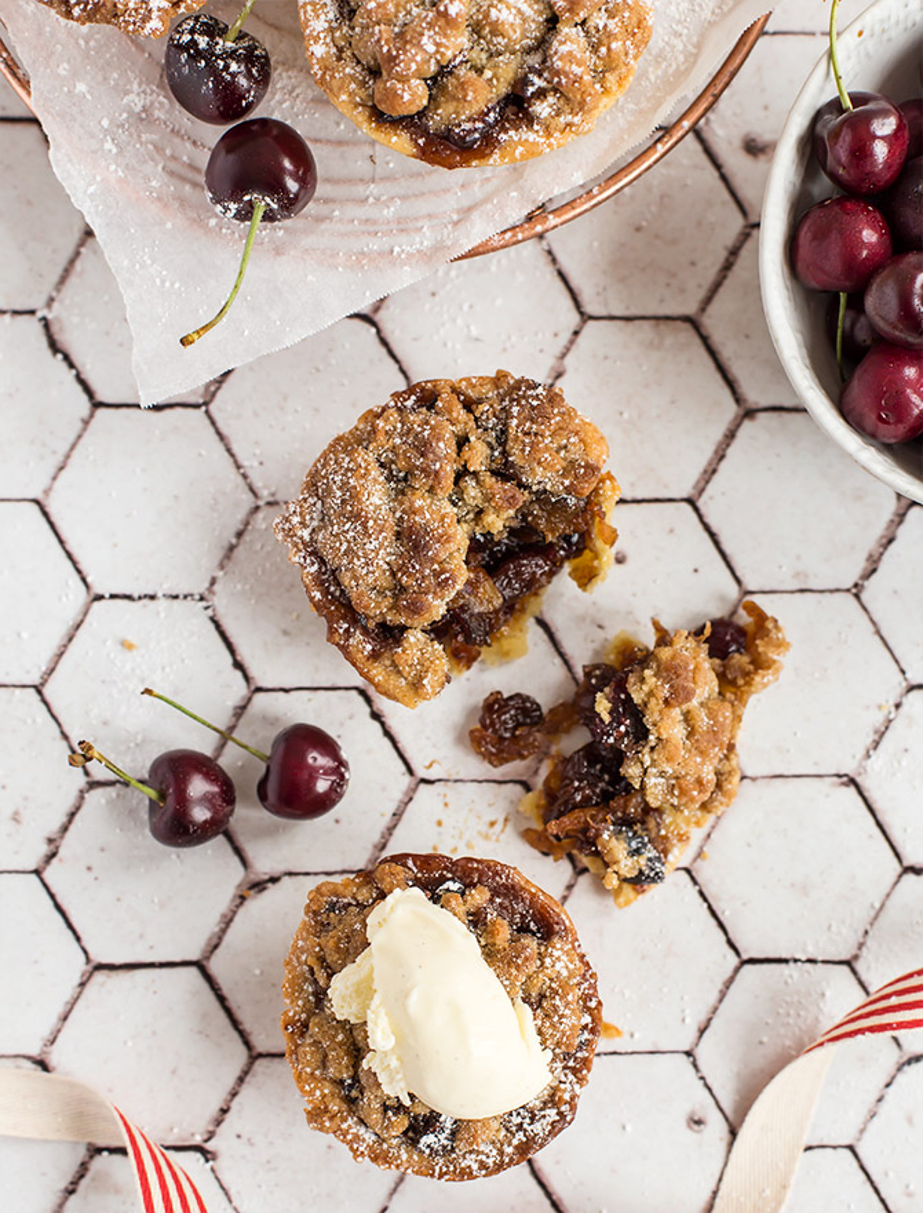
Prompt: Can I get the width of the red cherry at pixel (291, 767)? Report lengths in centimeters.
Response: 2.4

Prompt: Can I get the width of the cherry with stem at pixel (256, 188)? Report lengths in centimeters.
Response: 2.4

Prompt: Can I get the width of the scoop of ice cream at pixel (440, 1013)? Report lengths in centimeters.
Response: 3.6

